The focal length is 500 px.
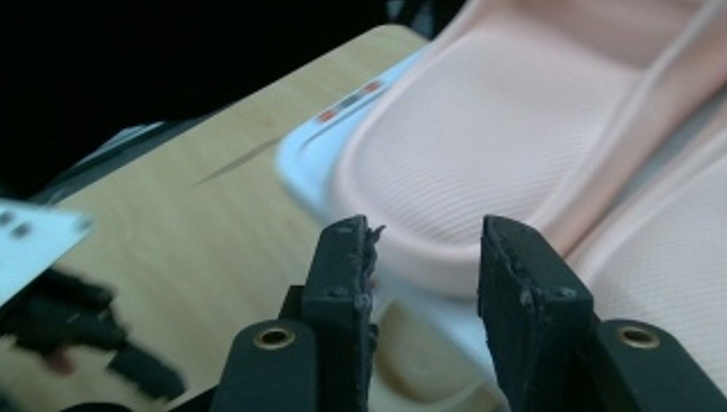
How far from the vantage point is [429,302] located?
0.531 feet

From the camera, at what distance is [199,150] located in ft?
1.572

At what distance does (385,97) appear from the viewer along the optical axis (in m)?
0.230

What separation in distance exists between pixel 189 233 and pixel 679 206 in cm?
35.5

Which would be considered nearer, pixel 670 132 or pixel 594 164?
pixel 594 164

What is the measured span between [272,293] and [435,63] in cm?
21.2

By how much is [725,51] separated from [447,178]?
4.87 inches

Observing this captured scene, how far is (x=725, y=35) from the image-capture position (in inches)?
7.61

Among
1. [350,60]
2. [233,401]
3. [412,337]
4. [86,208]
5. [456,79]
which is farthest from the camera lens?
[350,60]

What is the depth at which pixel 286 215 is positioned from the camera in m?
0.418

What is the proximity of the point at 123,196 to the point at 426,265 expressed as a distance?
37.6cm

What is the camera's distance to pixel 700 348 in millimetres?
138

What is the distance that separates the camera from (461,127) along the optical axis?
212mm

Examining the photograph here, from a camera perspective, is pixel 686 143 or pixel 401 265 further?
pixel 686 143

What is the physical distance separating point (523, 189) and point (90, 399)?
1.038 feet

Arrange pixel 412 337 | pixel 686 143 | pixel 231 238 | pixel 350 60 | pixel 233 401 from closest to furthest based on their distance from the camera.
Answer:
pixel 233 401, pixel 686 143, pixel 412 337, pixel 231 238, pixel 350 60

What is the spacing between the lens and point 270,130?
0.488m

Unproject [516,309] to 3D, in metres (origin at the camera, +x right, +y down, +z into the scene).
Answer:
(0.026, 0.017, 0.082)

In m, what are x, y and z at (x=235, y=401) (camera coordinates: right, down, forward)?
(-0.015, 0.024, 0.060)

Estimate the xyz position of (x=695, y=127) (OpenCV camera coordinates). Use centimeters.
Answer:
(13.5, -3.2, 19.7)

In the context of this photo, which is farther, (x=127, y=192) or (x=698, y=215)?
(x=127, y=192)

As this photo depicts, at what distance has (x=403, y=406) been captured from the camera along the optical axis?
0.283m
